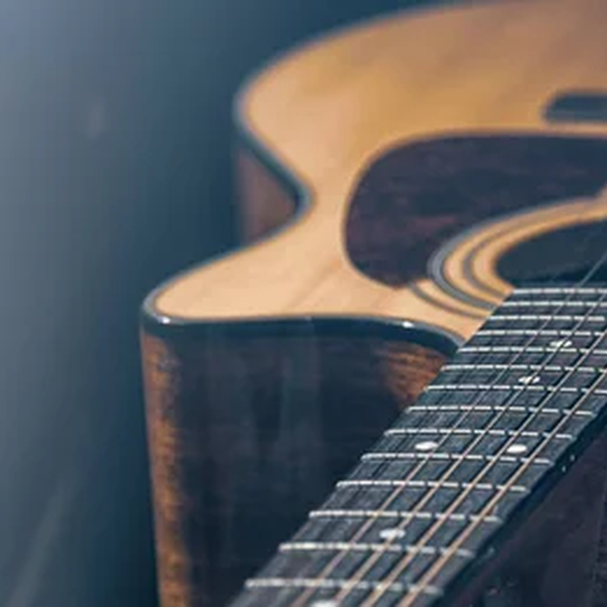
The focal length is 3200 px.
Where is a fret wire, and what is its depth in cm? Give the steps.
Pixel: (373, 547)
Edge pixels: (280, 545), (475, 554)
Apparent size = sqrt((475 - 280)^2 + (554 - 545)^2) = 195 px
Physical size: about 4.9 cm
Distance from the camera = focal length * physical size / apparent size = 3200 * 4.9 / 195 = 80.4 cm
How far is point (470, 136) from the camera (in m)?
1.098
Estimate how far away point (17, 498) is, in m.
1.077
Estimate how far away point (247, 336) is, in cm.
93.9
